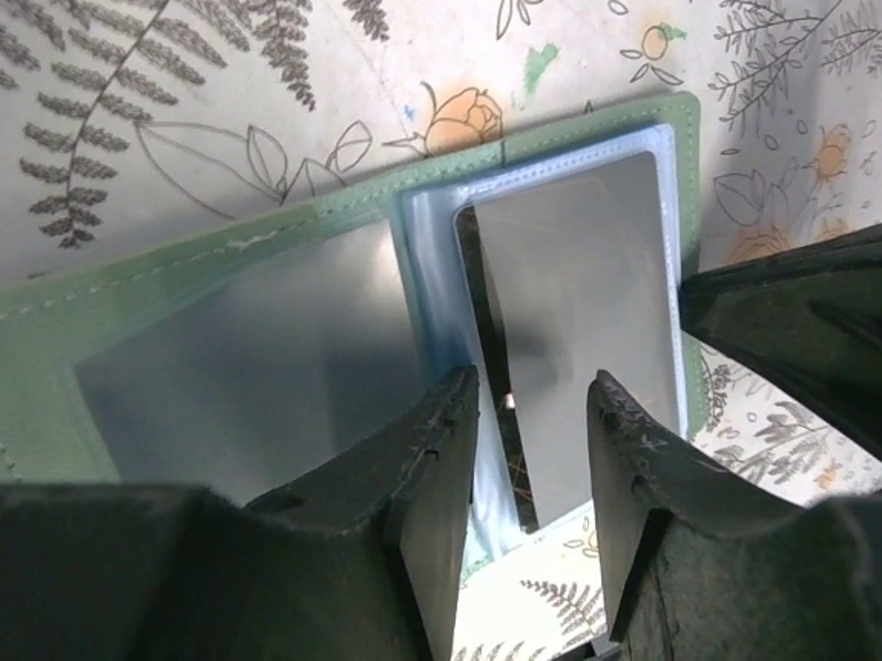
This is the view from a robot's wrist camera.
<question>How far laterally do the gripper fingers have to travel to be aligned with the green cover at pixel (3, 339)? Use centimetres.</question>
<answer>Left by 8.1 cm</answer>
